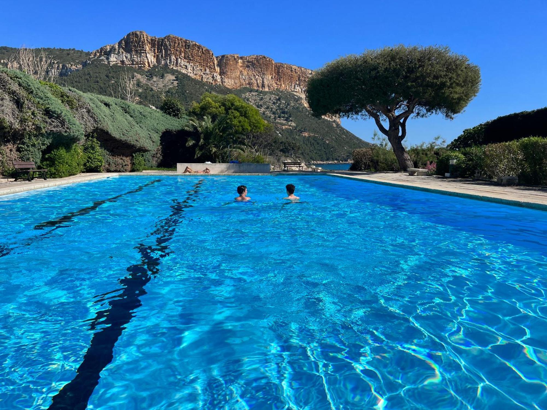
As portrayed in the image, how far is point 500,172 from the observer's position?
14.5 metres

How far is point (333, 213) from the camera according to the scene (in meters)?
9.42

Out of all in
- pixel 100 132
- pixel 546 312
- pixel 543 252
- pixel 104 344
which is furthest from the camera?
pixel 100 132

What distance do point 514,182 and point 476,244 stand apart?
916 cm

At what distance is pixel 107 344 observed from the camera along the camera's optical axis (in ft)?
9.16

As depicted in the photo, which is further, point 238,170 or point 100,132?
point 238,170

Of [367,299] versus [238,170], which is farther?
[238,170]

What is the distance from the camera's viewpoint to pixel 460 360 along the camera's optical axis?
2.54 m

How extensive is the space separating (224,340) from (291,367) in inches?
26.2

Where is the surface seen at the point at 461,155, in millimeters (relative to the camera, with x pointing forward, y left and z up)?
(17656, -9519, 2513)

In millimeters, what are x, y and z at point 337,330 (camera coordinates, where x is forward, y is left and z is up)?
(3020, -551, -1088)

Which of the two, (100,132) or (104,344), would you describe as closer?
(104,344)

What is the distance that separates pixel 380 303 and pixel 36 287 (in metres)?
3.86

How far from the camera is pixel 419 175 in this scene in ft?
66.8

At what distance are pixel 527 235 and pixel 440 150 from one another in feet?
66.9

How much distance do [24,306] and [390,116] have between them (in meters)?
25.1

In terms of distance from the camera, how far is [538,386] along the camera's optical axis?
7.29 feet

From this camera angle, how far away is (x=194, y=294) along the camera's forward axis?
385cm

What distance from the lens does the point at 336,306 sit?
353 centimetres

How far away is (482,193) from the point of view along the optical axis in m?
10.6

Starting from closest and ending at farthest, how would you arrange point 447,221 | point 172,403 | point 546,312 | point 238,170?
point 172,403, point 546,312, point 447,221, point 238,170

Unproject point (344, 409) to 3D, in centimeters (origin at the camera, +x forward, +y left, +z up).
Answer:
(206, -42, -121)

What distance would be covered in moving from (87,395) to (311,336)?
5.45ft
